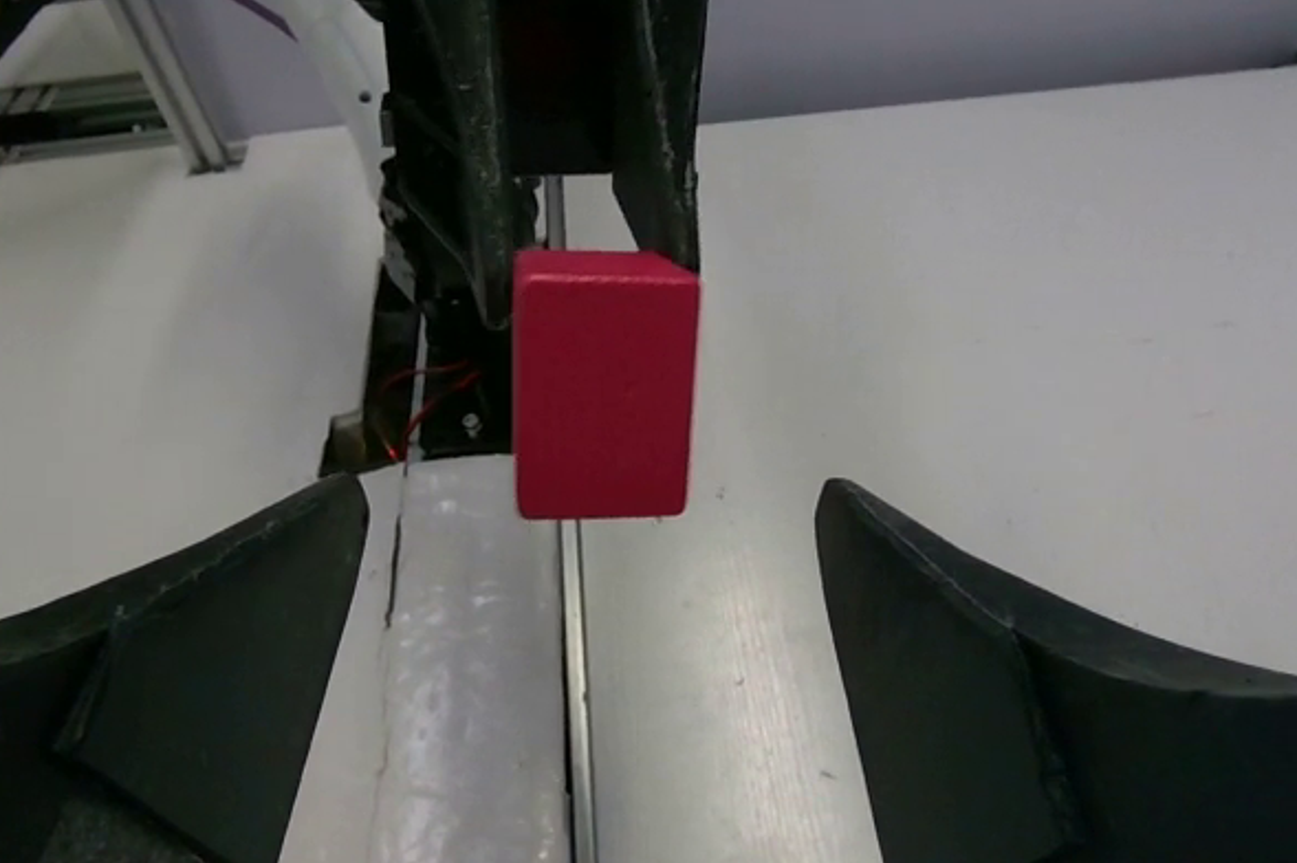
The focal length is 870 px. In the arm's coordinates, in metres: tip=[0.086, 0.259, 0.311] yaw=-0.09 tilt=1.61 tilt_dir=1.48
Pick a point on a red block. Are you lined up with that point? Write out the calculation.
Red block: at (604, 320)
Spot straight below the gripper: (586, 496)
Offset right in the image ≈ 0.005 m
Offset up in the image ≈ 0.015 m
Image right, in the arm's axes = (cos(yaw), sin(yaw)) = (cos(-0.09), sin(-0.09)) = (0.996, -0.090)
Image up, in the arm's axes = (-sin(yaw), cos(yaw)) = (0.090, 0.996)
Move = offset right × image right + offset up × image up = 0.005 × (0.996, -0.090) + 0.015 × (0.090, 0.996) = (0.006, 0.014) m
Goal = tip + move = (0.086, 0.259) + (0.006, 0.014) = (0.092, 0.273) m
Distance to move = √(0.006² + 0.014²) = 0.015 m
Lined up (within 0.02 m)? 0.015 < 0.02, so yes
